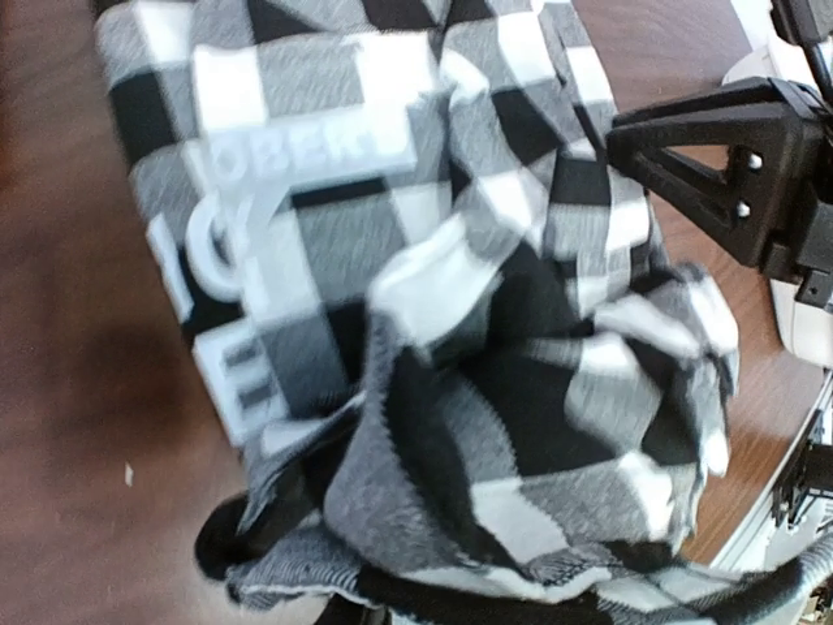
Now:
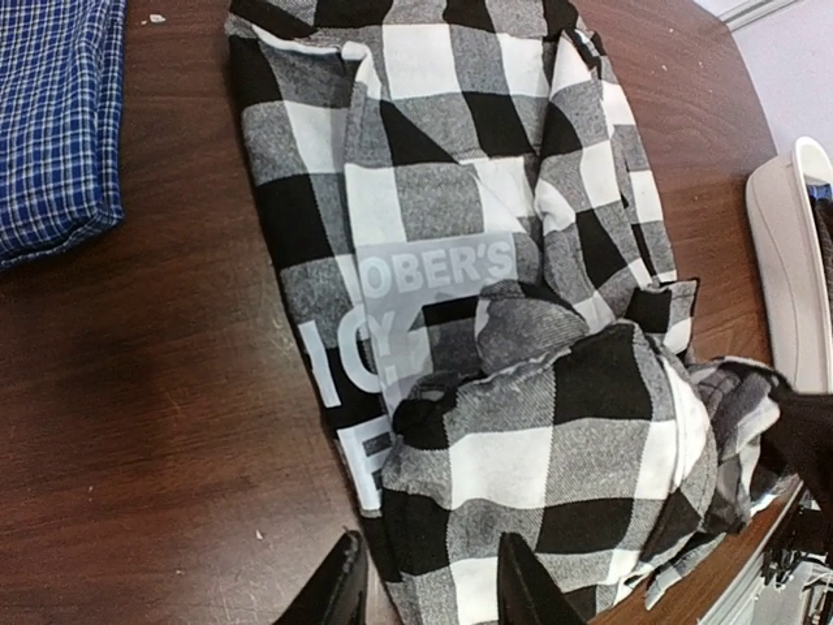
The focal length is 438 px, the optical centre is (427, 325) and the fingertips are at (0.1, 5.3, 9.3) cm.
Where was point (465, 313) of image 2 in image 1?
[347, 193]
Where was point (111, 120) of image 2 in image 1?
out of view
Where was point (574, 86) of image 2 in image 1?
out of view
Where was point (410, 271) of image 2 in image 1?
[273, 150]
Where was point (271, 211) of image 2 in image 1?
[121, 111]
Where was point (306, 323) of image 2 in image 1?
[156, 218]
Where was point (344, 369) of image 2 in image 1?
[196, 264]
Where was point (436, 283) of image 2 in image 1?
[307, 162]
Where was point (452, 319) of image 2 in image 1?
[329, 201]
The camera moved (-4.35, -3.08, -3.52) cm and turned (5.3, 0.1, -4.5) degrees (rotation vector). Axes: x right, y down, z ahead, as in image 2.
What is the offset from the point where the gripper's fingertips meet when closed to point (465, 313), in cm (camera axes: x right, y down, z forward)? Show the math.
In image 1: (347, 193)
Lens distortion: small
Without the rotation = (347, 193) rotated by (-5.3, -0.1, 4.5) degrees = (357, 230)
Shift in x = 357 - 465 = -108 px
Pixels from centre = 357 - 427 = -70 px
Depth = (focal length * move right - pixels from centre * move ahead) / shift = (438 * (-4.35) - (-70) * (-3.52)) / (-108) = (-1905.3 - 246.4) / (-108) = -2151.7 / (-108) = 19.9 cm
Right of the camera = (x - centre x) * depth / focal length = (465 - 427) * 19.9 / 438 = 1.7 cm
Down from the camera = (y - centre y) * depth / focal length = (313 - 325) * 19.9 / 438 = -0.5 cm
Offset = (right, down, depth) - fingertips = (1.7, -0.5, 19.9) - (0.1, 5.3, 9.3) = (1.6, -5.8, 10.6) cm
Is that point where the fingertips would close? no
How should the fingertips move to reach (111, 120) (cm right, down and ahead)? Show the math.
In image 1: out of view, so can't triangulate
Estimated depth: about 13.1 cm
Right of the camera: about -12.7 cm
Down from the camera: about -8.2 cm
Offset = (right, down, depth) - fingertips = (-12.7, -8.2, 13.1) - (0.1, 5.3, 9.3) = (-12.8, -13.5, 3.8) cm
Is that point where the fingertips would close? no
